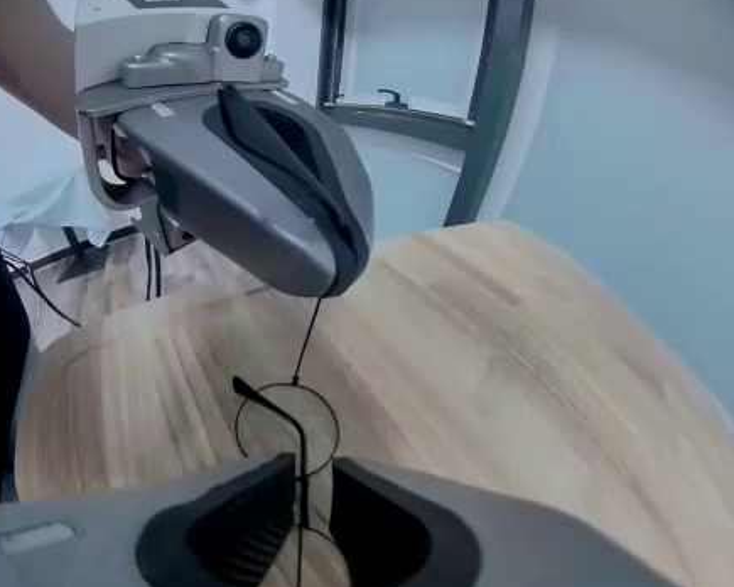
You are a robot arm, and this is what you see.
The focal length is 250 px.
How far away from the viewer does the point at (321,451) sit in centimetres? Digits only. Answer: 11.3
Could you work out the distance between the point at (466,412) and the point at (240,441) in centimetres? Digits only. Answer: 13.7
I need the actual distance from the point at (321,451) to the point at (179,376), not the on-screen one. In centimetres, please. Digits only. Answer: 9.7
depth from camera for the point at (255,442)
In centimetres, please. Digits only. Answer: 10.6
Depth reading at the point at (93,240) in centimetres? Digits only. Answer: 118.9
